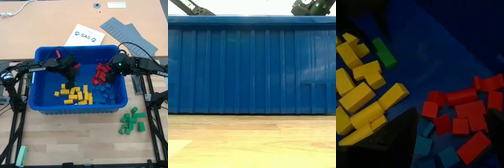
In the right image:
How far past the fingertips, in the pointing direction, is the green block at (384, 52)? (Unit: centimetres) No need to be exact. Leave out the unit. 29
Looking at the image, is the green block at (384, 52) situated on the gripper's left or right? left
